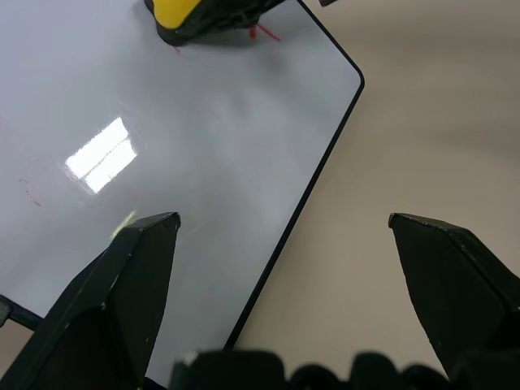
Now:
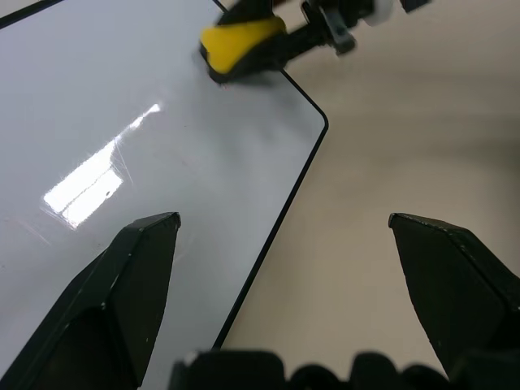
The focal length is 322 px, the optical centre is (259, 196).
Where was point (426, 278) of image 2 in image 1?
on the gripper
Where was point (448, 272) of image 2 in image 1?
on the gripper
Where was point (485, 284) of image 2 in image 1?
on the gripper
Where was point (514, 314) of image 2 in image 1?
on the gripper
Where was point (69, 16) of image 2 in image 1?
out of view
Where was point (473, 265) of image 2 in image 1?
on the gripper
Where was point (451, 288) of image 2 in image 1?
on the gripper
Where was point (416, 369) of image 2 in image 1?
on the gripper
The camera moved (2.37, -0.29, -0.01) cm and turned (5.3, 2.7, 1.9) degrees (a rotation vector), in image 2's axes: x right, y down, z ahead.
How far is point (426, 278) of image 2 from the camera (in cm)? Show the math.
In image 1: it moves with the camera, so can't triangulate
Depth by eye ≈ 8.3 cm
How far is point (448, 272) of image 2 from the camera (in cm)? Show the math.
In image 1: it moves with the camera, so can't triangulate
Depth by eye ≈ 7.3 cm
